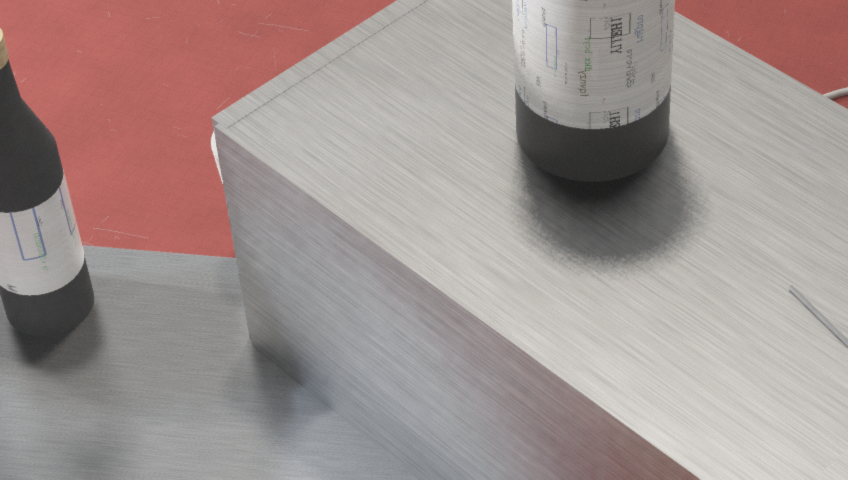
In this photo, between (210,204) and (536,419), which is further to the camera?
(210,204)

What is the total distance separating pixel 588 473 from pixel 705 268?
0.416ft

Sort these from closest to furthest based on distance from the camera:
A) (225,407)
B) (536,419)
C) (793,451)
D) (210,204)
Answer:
(793,451) < (536,419) < (225,407) < (210,204)

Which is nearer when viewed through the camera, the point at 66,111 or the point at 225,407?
the point at 225,407

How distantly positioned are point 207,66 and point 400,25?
323 mm

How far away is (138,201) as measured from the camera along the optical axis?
142.1cm

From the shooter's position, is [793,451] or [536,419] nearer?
[793,451]

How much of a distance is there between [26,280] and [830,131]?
0.518m

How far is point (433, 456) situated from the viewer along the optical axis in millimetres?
1195

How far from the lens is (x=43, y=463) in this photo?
1.255 meters

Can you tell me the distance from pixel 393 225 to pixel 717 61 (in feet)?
0.758

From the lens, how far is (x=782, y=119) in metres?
1.156

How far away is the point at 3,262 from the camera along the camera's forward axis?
1287mm

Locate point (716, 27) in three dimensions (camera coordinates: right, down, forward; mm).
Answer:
(222, -161, 1521)

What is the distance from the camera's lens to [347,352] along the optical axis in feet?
3.963

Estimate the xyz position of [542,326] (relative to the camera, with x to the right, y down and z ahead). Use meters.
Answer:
(0.062, 0.045, 1.053)

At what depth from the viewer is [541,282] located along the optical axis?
3.527ft

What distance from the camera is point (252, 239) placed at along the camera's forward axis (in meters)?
1.224

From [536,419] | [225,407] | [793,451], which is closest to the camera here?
[793,451]

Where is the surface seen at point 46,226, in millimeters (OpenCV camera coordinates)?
(-239, -9, 1268)

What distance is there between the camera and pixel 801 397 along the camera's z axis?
100.9 centimetres

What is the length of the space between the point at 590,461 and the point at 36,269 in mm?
422
